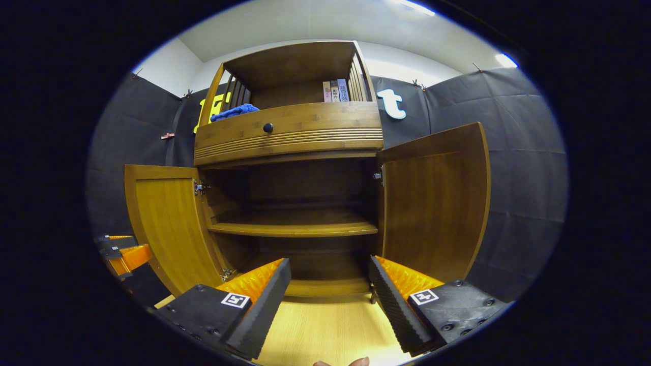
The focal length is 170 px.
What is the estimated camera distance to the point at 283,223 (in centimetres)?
52.1

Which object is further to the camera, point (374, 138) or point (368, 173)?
point (368, 173)

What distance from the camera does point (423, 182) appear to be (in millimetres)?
232

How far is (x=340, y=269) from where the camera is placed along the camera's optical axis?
640mm

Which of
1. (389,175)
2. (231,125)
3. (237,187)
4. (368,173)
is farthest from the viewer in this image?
(237,187)

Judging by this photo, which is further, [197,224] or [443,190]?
[197,224]

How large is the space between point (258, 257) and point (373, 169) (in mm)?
744

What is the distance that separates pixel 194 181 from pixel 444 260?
2.086 feet

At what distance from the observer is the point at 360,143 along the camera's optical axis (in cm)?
38.6

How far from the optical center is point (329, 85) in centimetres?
60.3

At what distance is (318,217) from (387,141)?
0.738 metres

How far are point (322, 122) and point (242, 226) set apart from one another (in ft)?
1.449

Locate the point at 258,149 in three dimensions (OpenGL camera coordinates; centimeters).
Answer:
(-17.8, 11.0, -38.9)

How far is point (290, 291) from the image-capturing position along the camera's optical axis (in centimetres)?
48.2

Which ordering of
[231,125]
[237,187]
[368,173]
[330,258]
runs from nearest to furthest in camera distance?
[231,125] < [368,173] < [237,187] < [330,258]

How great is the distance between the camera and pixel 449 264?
0.155 m

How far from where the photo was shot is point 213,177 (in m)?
0.497

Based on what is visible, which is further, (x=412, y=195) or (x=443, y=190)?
(x=412, y=195)

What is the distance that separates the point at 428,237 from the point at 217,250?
633mm

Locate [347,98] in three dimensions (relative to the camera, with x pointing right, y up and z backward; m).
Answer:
(0.091, 0.430, -0.599)

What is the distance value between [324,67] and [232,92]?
472 mm

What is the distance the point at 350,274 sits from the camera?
589 mm

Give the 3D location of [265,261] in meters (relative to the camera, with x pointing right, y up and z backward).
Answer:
(-0.307, -0.425, -0.701)
